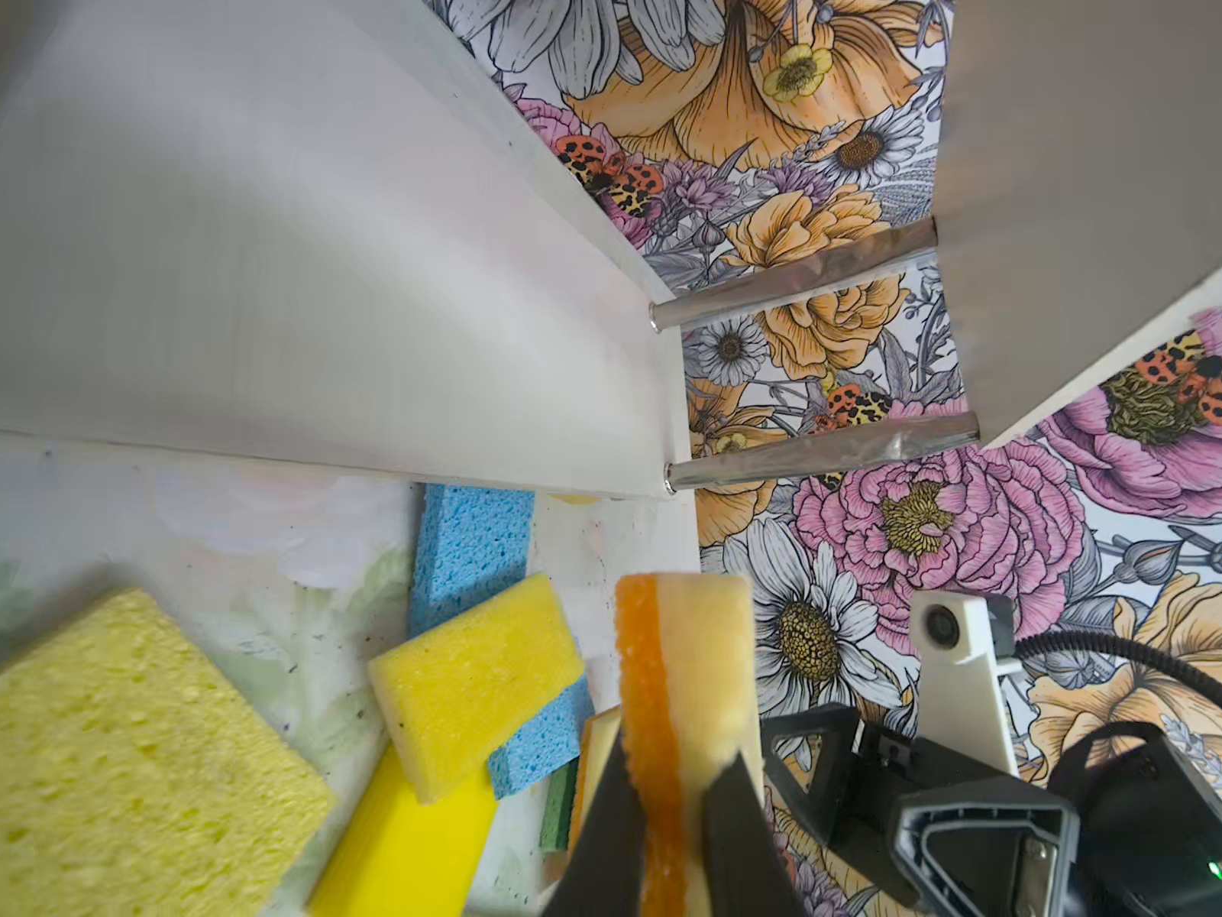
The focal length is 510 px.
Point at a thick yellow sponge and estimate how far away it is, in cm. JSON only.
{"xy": [461, 685], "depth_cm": 26.7}
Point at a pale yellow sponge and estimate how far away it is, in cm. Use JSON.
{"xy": [140, 800], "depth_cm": 17.2}
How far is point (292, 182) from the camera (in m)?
0.199
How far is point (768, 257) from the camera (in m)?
0.800
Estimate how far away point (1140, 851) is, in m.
0.242
